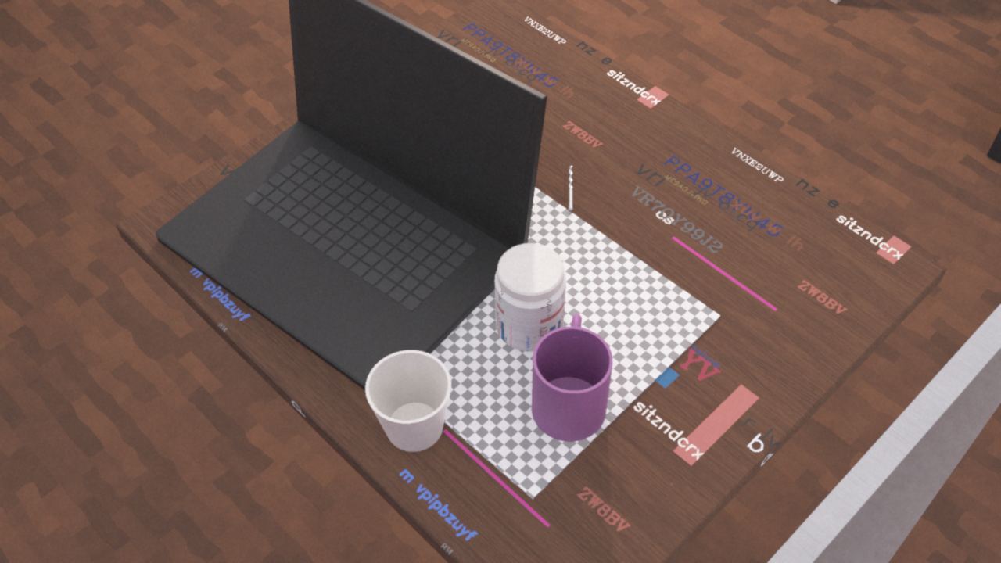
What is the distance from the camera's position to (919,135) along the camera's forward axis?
2378 mm

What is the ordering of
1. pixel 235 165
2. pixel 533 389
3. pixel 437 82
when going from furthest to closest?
pixel 235 165, pixel 437 82, pixel 533 389

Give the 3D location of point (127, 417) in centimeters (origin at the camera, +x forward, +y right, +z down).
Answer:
(195.5, -68.6, 25.1)

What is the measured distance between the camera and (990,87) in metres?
2.472

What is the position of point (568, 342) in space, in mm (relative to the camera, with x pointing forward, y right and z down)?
(1054, 68, 61)

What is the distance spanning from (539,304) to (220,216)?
0.416m

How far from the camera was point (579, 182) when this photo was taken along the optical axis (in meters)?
1.280

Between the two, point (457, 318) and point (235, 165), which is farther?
point (235, 165)

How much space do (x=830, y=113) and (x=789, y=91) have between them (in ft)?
0.368

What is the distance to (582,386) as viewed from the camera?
1.098 m

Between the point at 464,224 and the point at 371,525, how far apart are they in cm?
79.0

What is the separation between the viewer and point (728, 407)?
3.570 ft

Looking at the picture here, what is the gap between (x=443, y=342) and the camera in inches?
44.81

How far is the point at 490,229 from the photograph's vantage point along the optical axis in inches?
47.34

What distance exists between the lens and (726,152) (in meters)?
1.308

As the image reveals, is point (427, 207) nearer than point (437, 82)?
No

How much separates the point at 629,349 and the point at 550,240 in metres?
0.171

